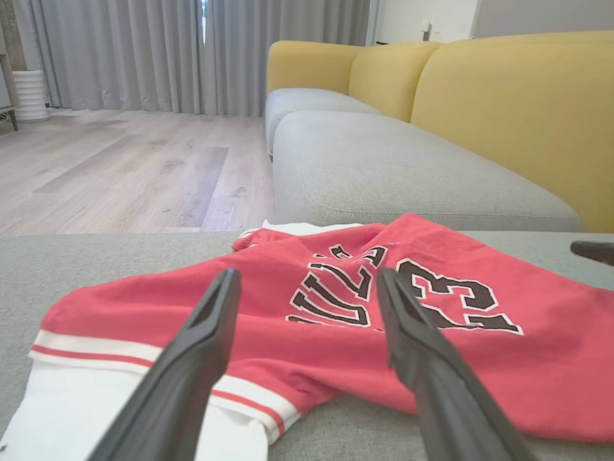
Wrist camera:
[request] For my depth test, please say which of pixel 196,6 and pixel 583,390 is the farther object. Format: JSON
[reply] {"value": "pixel 196,6"}
[request] Tell me the distance between the camera and the floor at 65,173. I need it in cm. Format: JSON
[reply] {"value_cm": 162.2}
[request] Along the viewing direction, how far away is the sofa at 561,122? I need it in cm. Format: JSON
[reply] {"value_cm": 77.9}
[request] Judge whether pixel 216,1 lies more than 400 centimetres away from the camera. Format: JSON
[reply] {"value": false}
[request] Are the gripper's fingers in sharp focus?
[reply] No, the two dark fingers look blurry compared with the scene behind them.
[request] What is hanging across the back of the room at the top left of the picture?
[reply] Those are long grey curtains.
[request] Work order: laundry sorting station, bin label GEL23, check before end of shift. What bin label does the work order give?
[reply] The bin label is GEL23.
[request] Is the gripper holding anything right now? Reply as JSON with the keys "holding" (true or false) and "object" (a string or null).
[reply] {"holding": false, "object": null}
